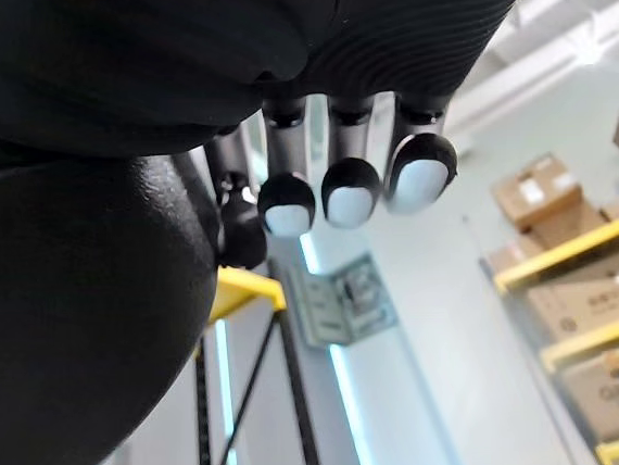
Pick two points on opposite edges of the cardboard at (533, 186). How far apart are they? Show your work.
Actual size ~ 20.4 cm
Edge pixels: (523, 169), (550, 214)
Size in pixels = sqrt((550 - 523)**2 + (214 - 169)**2) = 52 px
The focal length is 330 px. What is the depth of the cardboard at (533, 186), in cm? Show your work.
Depth = focal length * actual size / size in pixels = 330 * 20.4 / 52 = 129.5 cm
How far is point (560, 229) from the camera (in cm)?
125.4
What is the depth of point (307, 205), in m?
0.108
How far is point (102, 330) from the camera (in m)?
0.083
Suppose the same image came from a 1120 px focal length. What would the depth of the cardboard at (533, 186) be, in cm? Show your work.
Depth = focal length * actual size / size in pixels = 1120 * 20.4 / 52 = 439.4 cm
